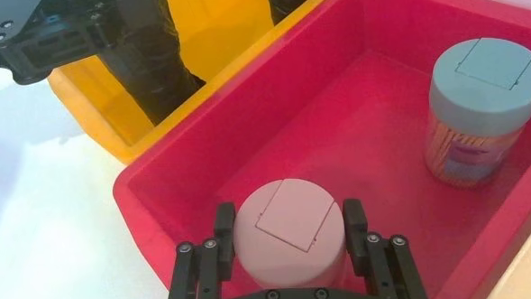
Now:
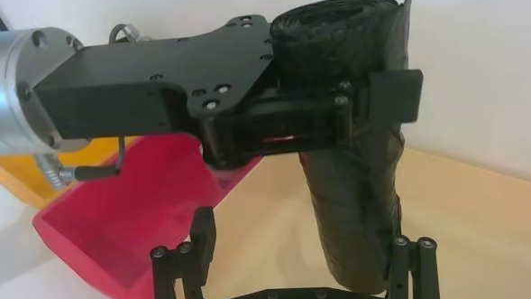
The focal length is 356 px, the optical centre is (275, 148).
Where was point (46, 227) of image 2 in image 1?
[134, 210]
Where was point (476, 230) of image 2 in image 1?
out of view
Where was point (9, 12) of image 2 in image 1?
out of view
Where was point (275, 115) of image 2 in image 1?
moved
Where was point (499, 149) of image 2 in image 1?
out of view
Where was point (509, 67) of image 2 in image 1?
out of view
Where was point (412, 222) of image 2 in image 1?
out of view
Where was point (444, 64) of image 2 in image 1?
out of view
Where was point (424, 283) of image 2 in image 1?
on the gripper
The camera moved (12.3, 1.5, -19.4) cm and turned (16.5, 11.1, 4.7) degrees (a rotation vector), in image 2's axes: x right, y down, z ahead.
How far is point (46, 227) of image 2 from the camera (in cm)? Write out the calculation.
In image 1: (134, 210)
Lens distortion: small
Corrected for the turn = (134, 210) rotated by (-16.5, -11.1, -4.7) degrees = (36, 357)
Disparity in y = 357 - 227 = 130 px
Pixels from centre = 357 - 148 = 209 px
Depth = (focal length · move down - pixels from centre · move ahead) / disparity = (356 · 1.5 - 209 · (-19.4)) / 130 = (534 - (-4054.6)) / 130 = 4588.6 / 130 = 35.3 cm
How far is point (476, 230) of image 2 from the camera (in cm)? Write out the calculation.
In image 1: out of view, so can't triangulate
Estimated depth ≈ 31.8 cm
